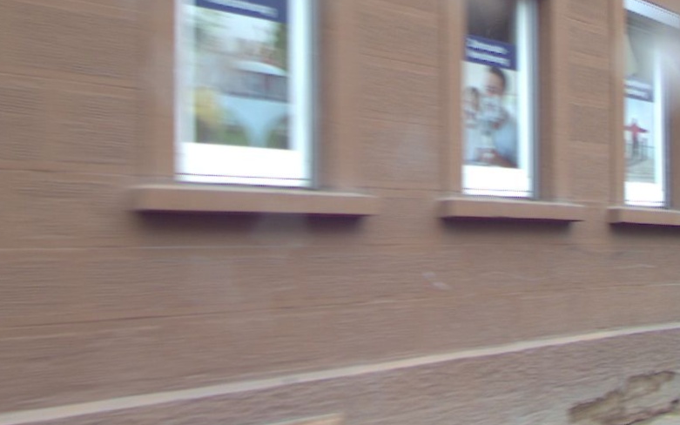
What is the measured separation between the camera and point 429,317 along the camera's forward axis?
468 centimetres

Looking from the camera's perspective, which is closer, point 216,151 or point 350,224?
point 216,151

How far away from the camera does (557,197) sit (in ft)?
17.9

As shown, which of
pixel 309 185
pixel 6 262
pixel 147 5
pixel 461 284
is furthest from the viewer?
pixel 461 284

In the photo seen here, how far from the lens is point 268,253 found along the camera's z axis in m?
3.94

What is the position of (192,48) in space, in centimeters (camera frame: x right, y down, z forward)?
(-67, -72, 394)

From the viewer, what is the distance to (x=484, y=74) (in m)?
5.33

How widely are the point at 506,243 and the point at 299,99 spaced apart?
1604 millimetres

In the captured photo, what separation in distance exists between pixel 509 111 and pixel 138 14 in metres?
2.74

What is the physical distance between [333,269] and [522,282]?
1540 millimetres

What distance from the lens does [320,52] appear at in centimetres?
434

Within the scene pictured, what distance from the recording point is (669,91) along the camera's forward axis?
681 cm

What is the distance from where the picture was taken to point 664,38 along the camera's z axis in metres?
6.76

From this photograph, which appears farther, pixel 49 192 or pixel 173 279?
pixel 173 279

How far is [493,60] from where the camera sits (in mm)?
5398

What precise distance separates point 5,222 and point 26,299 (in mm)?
288

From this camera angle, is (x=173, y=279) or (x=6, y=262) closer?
(x=6, y=262)

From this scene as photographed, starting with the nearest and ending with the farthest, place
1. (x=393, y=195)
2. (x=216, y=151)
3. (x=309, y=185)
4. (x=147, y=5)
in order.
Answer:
(x=147, y=5)
(x=216, y=151)
(x=309, y=185)
(x=393, y=195)

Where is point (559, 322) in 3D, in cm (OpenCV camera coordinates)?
(140, 68, 556)

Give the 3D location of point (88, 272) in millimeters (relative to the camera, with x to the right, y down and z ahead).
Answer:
(-988, 226, 3374)

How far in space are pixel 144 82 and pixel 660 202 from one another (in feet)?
14.7

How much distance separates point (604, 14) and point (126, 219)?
386 centimetres

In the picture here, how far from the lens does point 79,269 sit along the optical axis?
132 inches
